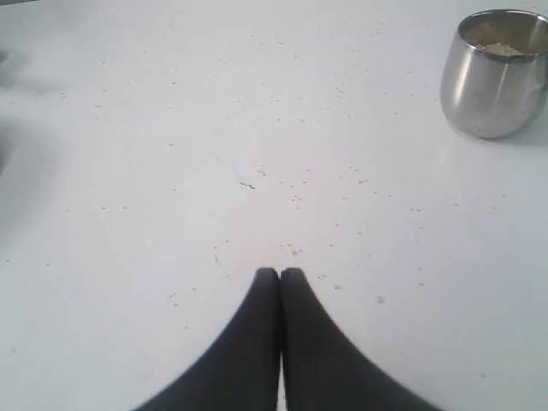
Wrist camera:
> What is the fingertip distance to the cup at x=497, y=74?
Options: 15.1cm | 24.2cm | 9.4cm
24.2cm
